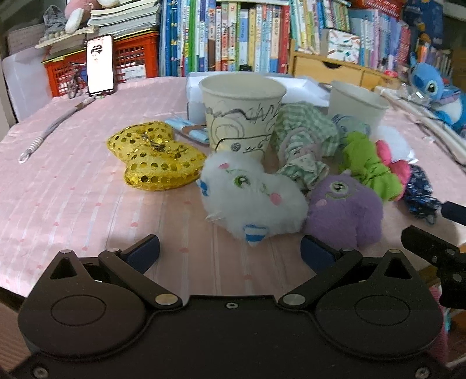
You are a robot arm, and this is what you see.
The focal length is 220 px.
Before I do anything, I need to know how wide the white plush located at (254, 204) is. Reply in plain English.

roughly 5.1 cm

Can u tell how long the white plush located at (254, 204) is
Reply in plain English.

It's 8.2 cm long.

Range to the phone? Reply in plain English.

39.6 cm from the camera.

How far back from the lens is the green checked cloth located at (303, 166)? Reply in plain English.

Depth: 17.1 cm.

